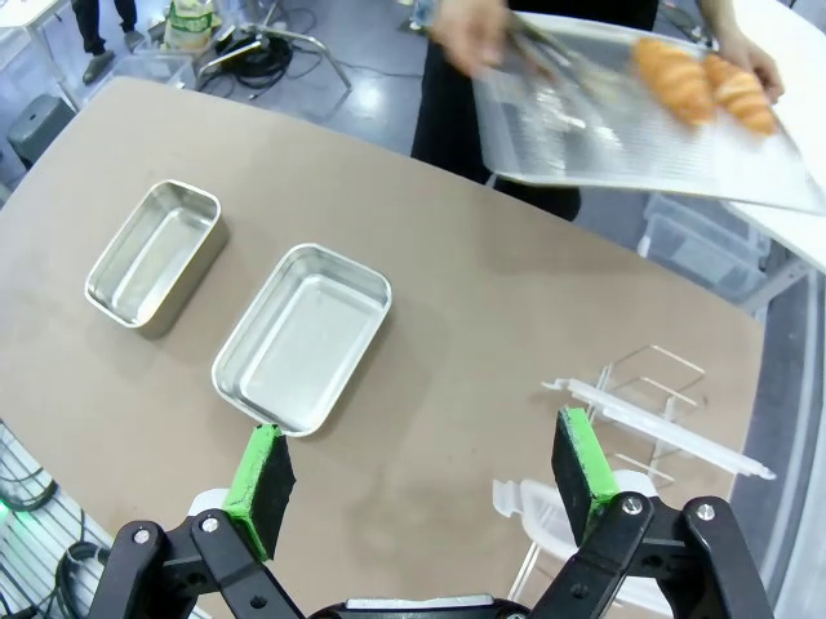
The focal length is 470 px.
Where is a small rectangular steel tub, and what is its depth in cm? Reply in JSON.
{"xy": [288, 360], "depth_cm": 49.4}
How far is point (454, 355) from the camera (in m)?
0.496
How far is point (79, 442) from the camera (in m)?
0.456
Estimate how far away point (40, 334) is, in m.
0.508
